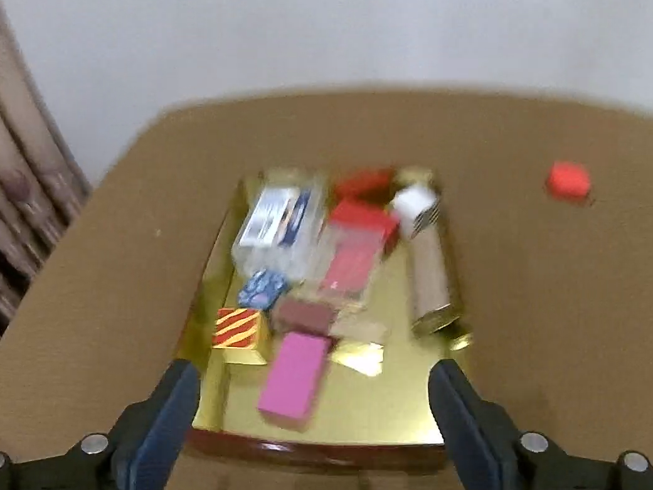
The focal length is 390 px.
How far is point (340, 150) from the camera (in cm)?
46.0
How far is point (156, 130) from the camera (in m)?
0.579
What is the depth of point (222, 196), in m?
0.418
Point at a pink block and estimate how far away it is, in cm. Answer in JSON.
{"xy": [294, 374], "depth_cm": 23.8}
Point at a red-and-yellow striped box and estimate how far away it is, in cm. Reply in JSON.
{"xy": [242, 329], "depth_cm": 24.5}
